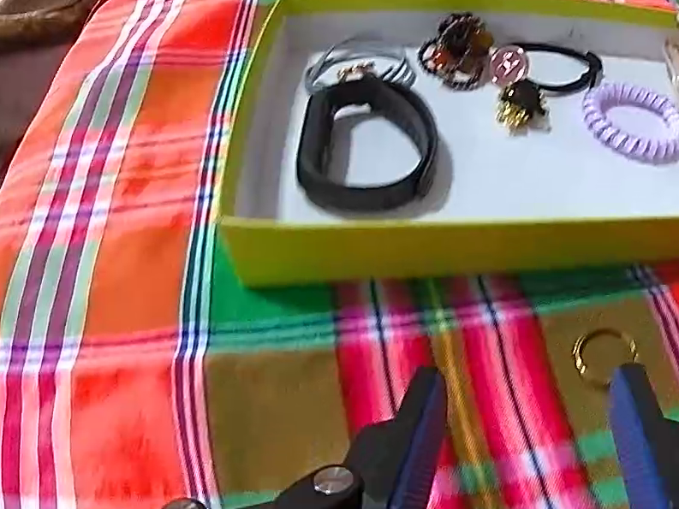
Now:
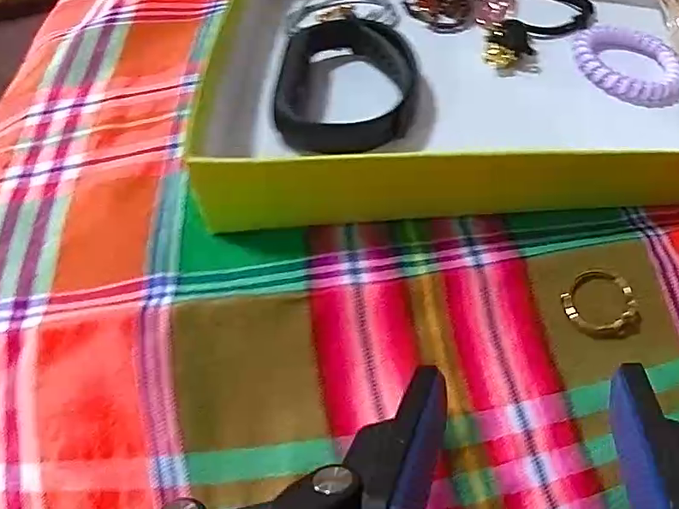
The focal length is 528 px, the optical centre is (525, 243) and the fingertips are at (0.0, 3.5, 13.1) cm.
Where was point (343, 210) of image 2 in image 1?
[368, 269]
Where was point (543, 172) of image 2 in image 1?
[554, 235]
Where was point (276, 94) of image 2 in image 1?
[300, 152]
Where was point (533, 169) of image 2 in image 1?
[545, 233]
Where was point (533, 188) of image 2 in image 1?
[544, 249]
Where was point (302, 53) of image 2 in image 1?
[324, 113]
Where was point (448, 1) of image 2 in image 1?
[462, 59]
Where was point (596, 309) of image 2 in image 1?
[603, 363]
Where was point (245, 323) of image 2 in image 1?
[277, 375]
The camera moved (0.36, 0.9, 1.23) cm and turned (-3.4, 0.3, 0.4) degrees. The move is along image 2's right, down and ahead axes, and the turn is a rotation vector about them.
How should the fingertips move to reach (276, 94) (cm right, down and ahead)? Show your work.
In image 1: (300, 152)
Lens distortion: too large to triangulate
Estimated depth ~ 16.0 cm
Right of the camera ~ -8.5 cm
Down from the camera ~ -5.1 cm
From the fingertips = (right, down, depth) - fingertips = (-8.5, -5.1, 16.0) - (0.0, 3.5, 13.1) = (-8.5, -8.6, 2.9) cm
Is that point where the fingertips would close? no
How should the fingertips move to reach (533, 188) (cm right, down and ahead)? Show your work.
In image 1: (544, 249)
Lens distortion: small
With the camera's turn undone = (544, 249) rotated by (3.4, -0.3, -0.4) degrees = (541, 218)
Parallax in y = 218 - 188 = 30 px
Pixels from centre = 218 - 243 = -25 px
Depth = (focal length * move down - pixels from centre * move ahead) / parallax = (528 * 0.9 - (-25) * 1.23) / 30 = (475.2 - (-30.75)) / 30 = 505.95 / 30 = 16.9 cm
Right of the camera = (x - centre x) * depth / focal length = (533 - 525) * 16.9 / 528 = 0.3 cm
Down from the camera = (y - centre y) * depth / focal length = (188 - 243) * 16.9 / 528 = -1.8 cm
From the fingertips = (right, down, depth) - fingertips = (0.3, -1.8, 16.9) - (0.0, 3.5, 13.1) = (0.3, -5.3, 3.8) cm
Is that point where the fingertips would close? no
